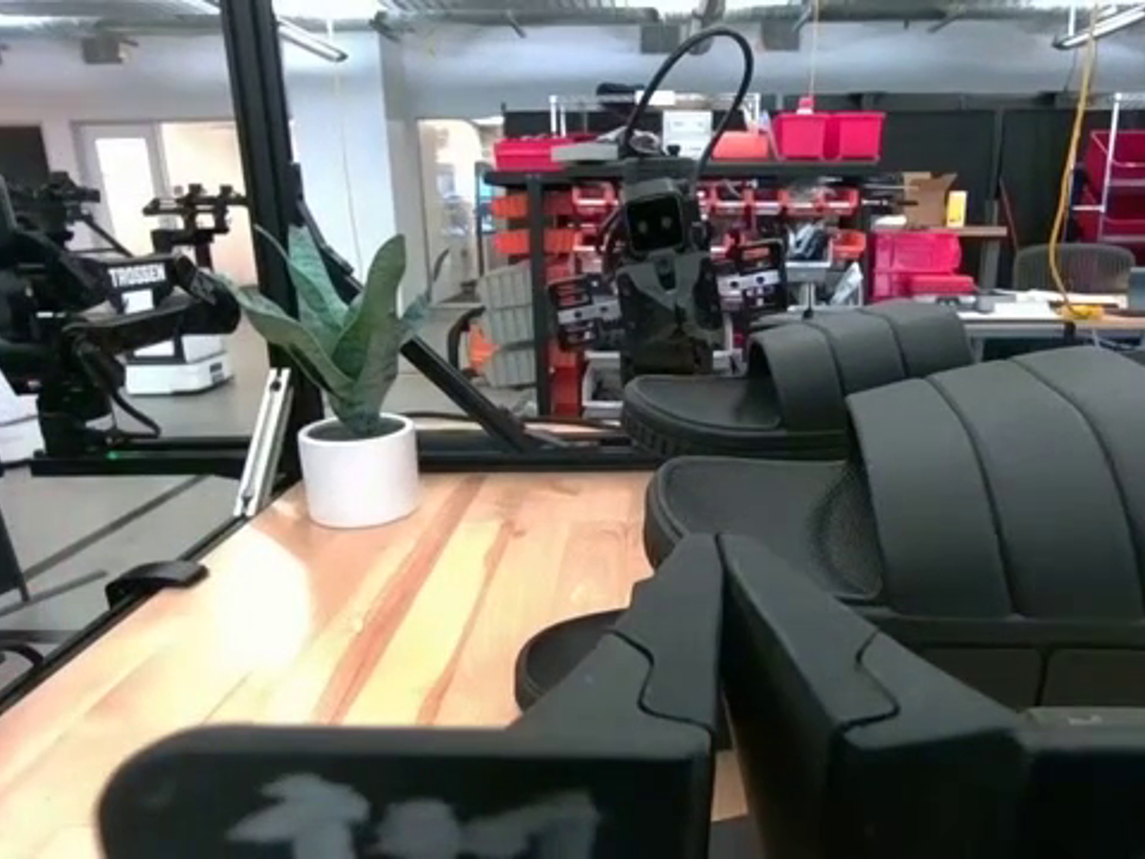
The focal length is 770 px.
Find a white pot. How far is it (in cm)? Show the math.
Pixel: (356, 473)
Edges: (305, 474), (417, 469)
Size in the image = sqrt((417 - 305)^2 + (474 - 469)^2) = 112 px
Real size: about 8.8 cm
Distance = focal length * real size / size in the image = 770 * 8.8 / 112 = 60.5 cm
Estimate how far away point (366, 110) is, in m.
4.20
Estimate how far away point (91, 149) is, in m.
3.72
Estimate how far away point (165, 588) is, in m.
0.54
